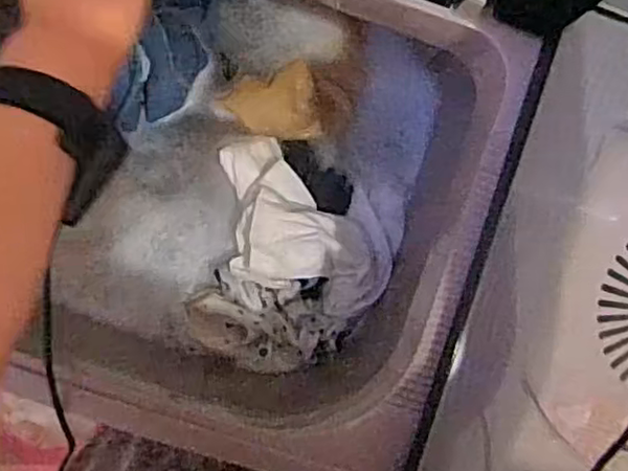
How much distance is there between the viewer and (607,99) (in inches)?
20.48

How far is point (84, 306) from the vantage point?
775 millimetres

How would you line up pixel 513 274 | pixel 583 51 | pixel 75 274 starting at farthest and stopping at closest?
1. pixel 75 274
2. pixel 513 274
3. pixel 583 51

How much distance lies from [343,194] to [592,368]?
0.369 meters

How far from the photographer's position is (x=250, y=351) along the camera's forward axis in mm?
807

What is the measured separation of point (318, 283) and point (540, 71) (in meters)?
0.380

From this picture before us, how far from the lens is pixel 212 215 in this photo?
2.620 feet

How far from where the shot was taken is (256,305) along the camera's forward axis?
2.533ft

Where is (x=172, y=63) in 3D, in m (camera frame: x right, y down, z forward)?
(-0.165, -0.200, 0.789)

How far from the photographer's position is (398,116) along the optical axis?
83.1 centimetres

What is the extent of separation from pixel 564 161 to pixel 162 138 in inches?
17.97

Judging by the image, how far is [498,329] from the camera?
59.3 cm

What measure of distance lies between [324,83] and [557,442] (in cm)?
48.3

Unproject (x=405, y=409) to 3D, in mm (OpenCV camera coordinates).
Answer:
(71, 135, 532)

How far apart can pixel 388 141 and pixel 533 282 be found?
31.3 centimetres

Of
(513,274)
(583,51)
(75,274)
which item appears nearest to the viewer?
(583,51)

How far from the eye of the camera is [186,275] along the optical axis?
0.788 meters

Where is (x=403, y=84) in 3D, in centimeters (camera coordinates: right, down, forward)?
(10.8, -18.4, 83.2)

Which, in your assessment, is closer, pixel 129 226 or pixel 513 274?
pixel 513 274

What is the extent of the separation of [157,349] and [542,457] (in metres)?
0.431

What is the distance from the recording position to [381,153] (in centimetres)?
82.8
